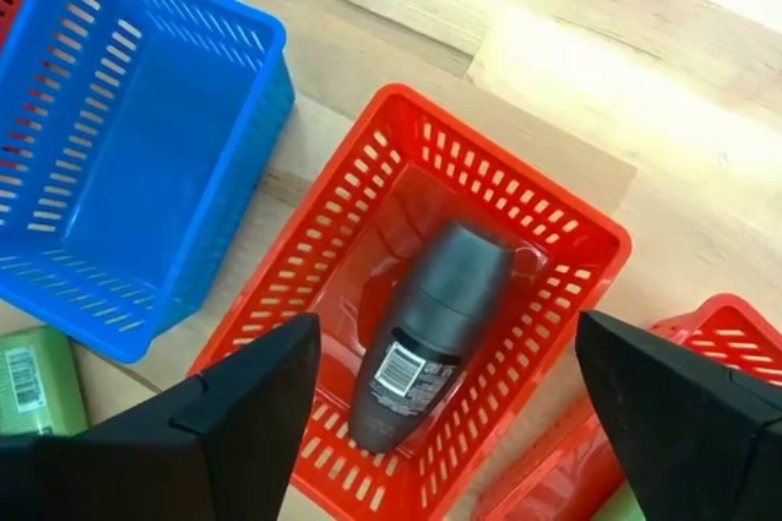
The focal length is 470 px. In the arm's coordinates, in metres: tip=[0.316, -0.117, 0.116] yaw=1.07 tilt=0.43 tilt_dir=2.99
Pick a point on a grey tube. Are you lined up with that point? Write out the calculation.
Grey tube: at (432, 333)
Spot straight below the gripper: (470, 312)
Offset right in the image ~ -0.016 m
Offset up in the image ~ -0.009 m
Image right, in the arm's axes = (cos(yaw), sin(yaw)) = (cos(1.07), sin(1.07)) = (0.480, 0.877)
Image up, in the arm's axes = (-sin(yaw), cos(yaw)) = (-0.877, 0.480)
Move = offset right * image right + offset up * image up = -0.016 * (0.480, 0.877) + (-0.009) * (-0.877, 0.480) = (0.000, -0.018) m
New position = tip + move = (0.316, -0.117) + (0.000, -0.018) = (0.316, -0.135) m
Distance to move = sqrt(0.000**2 + (-0.018)**2) = 0.018 m
Lined up (within 0.02 m)? 0.018 < 0.02, so yes
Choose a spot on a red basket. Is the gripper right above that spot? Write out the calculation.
Red basket: at (569, 253)
Spot straight below the gripper: (470, 312)
Offset right in the image ~ 0.043 m
Offset up in the image ~ 0.025 m
Image right, in the arm's axes = (cos(yaw), sin(yaw)) = (cos(1.07), sin(1.07)) = (0.480, 0.877)
Image up, in the arm's axes = (-sin(yaw), cos(yaw)) = (-0.877, 0.480)
Move = offset right * image right + offset up * image up = 0.043 * (0.480, 0.877) + 0.025 * (-0.877, 0.480) = (-0.001, 0.050) m
New position = tip + move = (0.316, -0.117) + (-0.001, 0.050) = (0.315, -0.067) m
Distance to move = sqrt((-0.001)**2 + 0.050**2) = 0.050 m
Lined up (within 0.02 m)? 0.050 >= 0.02, so no
